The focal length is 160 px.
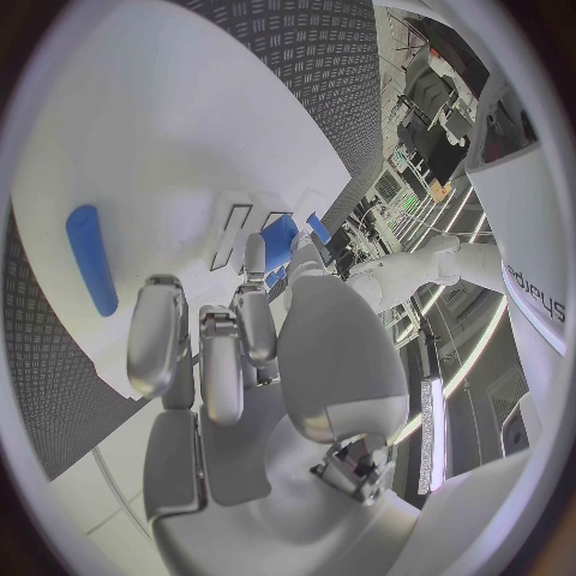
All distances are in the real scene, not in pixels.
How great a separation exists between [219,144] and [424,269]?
469 mm

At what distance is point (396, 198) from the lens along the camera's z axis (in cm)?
182.6

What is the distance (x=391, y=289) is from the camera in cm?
33.2

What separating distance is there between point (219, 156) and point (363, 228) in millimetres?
805

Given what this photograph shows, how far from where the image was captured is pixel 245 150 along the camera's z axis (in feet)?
0.295

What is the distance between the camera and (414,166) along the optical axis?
201.6cm

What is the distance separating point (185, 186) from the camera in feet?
0.253

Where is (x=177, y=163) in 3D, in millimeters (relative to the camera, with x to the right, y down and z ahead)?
(-55, -52, 64)

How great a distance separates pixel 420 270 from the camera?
32.3 cm

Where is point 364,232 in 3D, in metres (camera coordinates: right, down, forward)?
(0.405, -0.222, 0.733)

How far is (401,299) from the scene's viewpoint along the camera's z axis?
1.100 feet

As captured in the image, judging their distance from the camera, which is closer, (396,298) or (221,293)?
(221,293)

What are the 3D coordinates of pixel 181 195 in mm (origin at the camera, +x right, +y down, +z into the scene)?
(-60, -44, 79)

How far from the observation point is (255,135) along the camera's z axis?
86mm

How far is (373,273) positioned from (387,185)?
7.284 ft

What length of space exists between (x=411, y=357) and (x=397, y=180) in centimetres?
234.7

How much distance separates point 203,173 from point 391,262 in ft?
1.345

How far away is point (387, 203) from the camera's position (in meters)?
1.901
